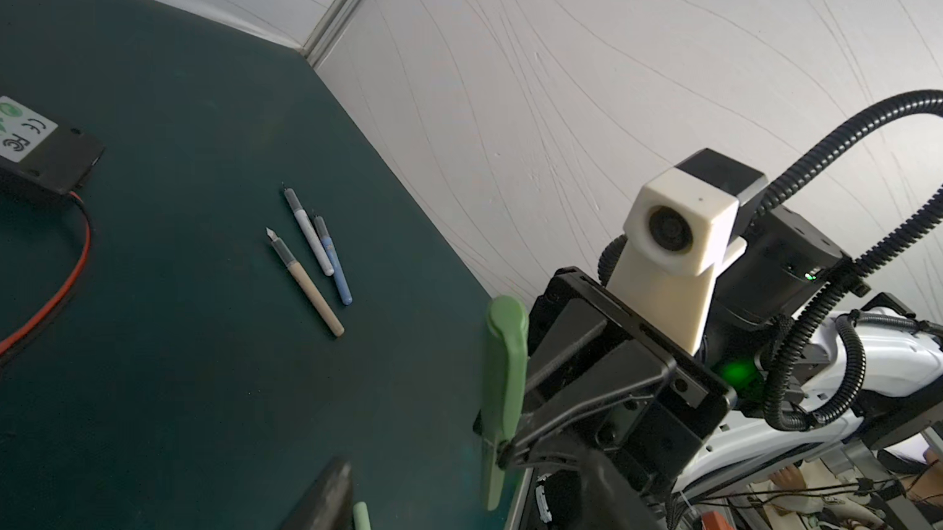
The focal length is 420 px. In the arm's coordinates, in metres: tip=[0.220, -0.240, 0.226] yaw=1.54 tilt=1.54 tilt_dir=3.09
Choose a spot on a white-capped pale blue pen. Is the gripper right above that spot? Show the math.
White-capped pale blue pen: pixel (292, 199)
Where the gripper would land: below the image
Gap right in the image ~ -0.070 m
Gap up in the image ~ 0.382 m
Image right, in the arm's axes = (cos(yaw), sin(yaw)) = (cos(1.54), sin(1.54)) = (0.031, 1.000)
Image up, in the arm's axes = (-sin(yaw), cos(yaw)) = (-1.000, 0.031)
Move = gap right * image right + gap up * image up = -0.070 * (0.031, 1.000) + 0.382 * (-1.000, 0.031) = (-0.384, -0.058) m
Goal = tip + move = (0.220, -0.240) + (-0.384, -0.058) = (-0.164, -0.298) m
Distance to move = sqrt((-0.384)**2 + (-0.058)**2) = 0.388 m
Lined up (within 0.02 m)? 0.388 >= 0.02, so no
